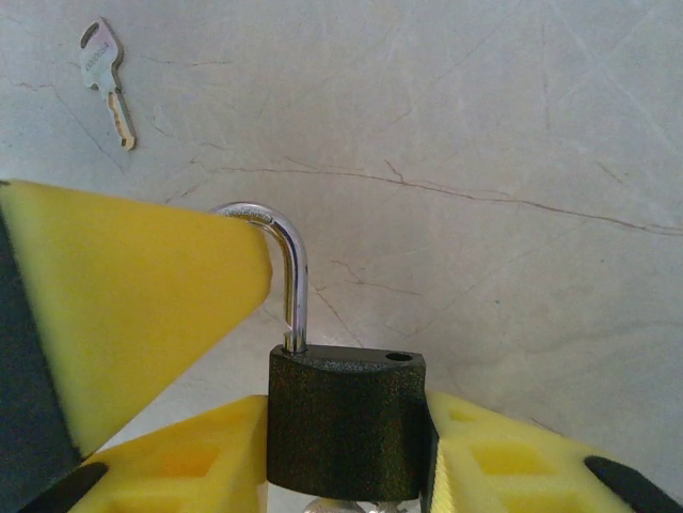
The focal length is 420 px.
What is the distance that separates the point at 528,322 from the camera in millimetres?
96

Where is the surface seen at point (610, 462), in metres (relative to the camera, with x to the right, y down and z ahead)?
(0.041, 0.031, 0.062)

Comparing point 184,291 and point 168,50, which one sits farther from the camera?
point 168,50

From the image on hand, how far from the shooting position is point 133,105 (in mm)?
155

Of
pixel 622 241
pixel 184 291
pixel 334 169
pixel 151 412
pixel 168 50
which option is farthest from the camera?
pixel 151 412

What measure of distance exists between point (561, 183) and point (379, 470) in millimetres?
70

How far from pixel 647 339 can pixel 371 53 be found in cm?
9.1

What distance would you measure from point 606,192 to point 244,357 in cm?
11.2

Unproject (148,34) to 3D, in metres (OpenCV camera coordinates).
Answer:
(-0.067, -0.079, 0.147)

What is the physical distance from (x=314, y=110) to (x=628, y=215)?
81 millimetres

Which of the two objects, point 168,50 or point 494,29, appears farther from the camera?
point 168,50

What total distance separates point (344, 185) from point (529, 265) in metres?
0.051

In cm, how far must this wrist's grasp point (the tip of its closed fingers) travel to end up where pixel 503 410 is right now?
4.0

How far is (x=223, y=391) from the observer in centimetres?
14.6

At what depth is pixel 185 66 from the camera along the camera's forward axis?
14.0cm

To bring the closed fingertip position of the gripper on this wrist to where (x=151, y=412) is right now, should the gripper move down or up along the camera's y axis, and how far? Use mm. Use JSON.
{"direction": "down", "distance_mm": 27}

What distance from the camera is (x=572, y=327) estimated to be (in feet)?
0.301

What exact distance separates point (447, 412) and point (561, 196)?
0.052 meters

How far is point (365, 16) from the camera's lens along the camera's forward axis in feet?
0.354

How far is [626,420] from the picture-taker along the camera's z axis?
0.290ft

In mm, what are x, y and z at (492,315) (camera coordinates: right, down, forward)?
(37, 14, 100)

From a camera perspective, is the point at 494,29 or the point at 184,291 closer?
the point at 184,291

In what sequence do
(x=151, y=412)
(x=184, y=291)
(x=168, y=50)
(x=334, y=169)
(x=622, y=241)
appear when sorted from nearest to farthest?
(x=184, y=291), (x=622, y=241), (x=334, y=169), (x=168, y=50), (x=151, y=412)

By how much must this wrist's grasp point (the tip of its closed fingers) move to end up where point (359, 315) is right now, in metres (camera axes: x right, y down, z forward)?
(0.005, -0.019, 0.024)

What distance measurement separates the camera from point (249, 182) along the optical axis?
5.18 inches

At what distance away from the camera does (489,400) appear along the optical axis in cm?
10.2

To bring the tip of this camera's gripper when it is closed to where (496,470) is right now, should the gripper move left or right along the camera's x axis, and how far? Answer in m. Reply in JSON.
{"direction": "right", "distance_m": 0.026}
